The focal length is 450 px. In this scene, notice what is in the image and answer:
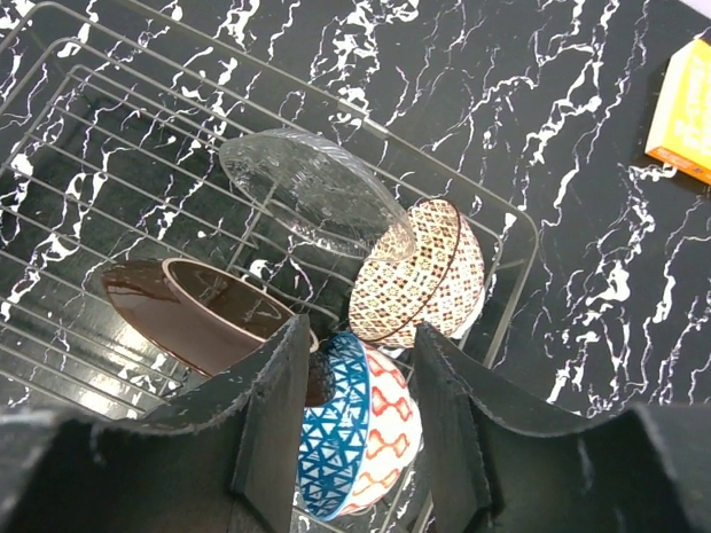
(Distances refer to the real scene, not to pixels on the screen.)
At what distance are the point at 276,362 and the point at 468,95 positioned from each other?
417 millimetres

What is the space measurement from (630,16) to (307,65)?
37.1cm

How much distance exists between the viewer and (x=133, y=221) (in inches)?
15.01

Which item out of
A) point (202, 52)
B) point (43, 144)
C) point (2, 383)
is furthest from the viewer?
point (202, 52)

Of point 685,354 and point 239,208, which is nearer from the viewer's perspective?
point 239,208

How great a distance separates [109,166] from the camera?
1.269 ft

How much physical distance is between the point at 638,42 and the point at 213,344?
0.55 metres

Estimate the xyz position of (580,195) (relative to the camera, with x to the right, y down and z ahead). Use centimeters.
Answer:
(22.7, -7.1, 44.6)

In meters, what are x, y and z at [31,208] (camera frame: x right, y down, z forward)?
(-0.267, -0.048, 0.372)

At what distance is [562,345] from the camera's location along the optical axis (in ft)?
1.36

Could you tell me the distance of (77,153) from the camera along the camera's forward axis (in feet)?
1.26

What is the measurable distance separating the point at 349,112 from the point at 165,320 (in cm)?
27.9

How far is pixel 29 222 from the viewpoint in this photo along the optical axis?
0.37 m

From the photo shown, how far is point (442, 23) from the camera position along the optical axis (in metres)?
0.46

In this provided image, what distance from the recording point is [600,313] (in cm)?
42.6

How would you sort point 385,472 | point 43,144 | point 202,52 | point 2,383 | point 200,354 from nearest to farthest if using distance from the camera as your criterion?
point 200,354 < point 385,472 < point 2,383 < point 43,144 < point 202,52

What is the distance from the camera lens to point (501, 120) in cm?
44.9

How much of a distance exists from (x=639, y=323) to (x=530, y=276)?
0.12 meters

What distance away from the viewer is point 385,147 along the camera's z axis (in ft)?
1.40

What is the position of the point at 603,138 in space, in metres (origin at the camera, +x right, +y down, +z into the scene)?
(0.259, -0.134, 0.463)

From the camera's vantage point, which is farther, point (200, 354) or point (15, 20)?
point (15, 20)

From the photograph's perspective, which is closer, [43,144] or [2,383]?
[2,383]

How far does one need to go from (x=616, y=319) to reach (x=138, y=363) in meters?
0.43
